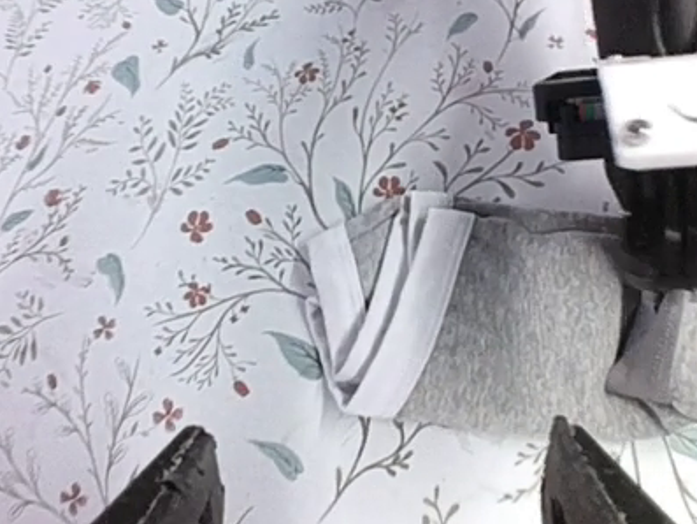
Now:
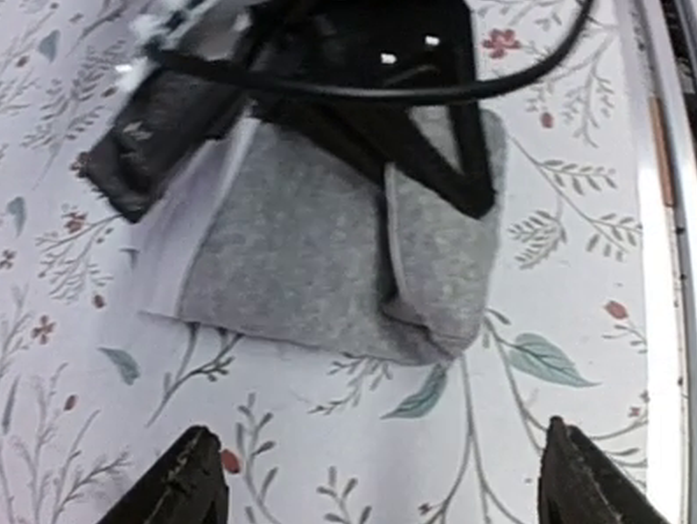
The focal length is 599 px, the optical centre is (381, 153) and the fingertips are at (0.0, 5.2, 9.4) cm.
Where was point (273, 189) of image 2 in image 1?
[490, 285]
